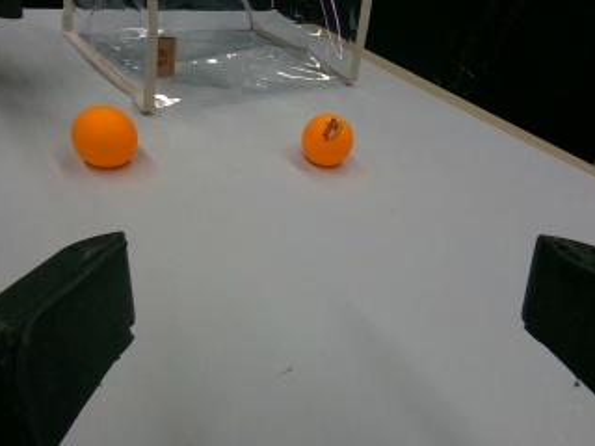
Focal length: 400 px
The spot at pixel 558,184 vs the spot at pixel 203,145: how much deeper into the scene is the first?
6 cm
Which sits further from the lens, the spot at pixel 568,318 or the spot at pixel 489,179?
the spot at pixel 489,179
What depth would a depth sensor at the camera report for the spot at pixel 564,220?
33 cm
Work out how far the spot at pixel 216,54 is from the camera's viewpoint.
45 cm
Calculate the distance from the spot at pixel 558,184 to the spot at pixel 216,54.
37 cm
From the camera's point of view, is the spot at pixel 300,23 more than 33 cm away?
yes
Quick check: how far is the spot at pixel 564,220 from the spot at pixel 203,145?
29 cm
